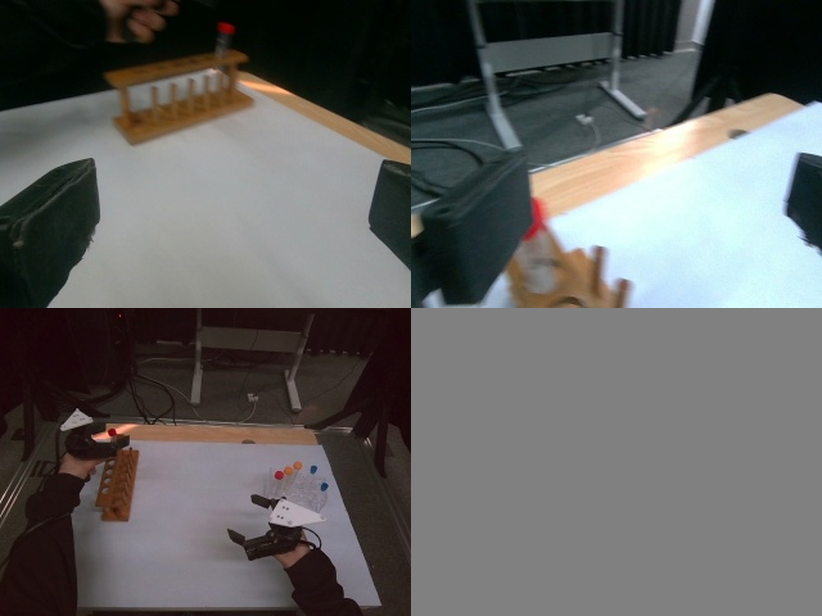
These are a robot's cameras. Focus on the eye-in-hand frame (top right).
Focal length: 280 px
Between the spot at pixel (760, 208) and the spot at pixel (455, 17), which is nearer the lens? The spot at pixel (760, 208)
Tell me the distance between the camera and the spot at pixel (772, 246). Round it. 29 cm
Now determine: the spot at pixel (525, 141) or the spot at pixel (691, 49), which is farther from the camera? The spot at pixel (691, 49)
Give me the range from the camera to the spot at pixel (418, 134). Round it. 145 cm
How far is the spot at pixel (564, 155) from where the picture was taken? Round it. 139 cm
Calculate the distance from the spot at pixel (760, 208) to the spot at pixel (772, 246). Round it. 5 cm
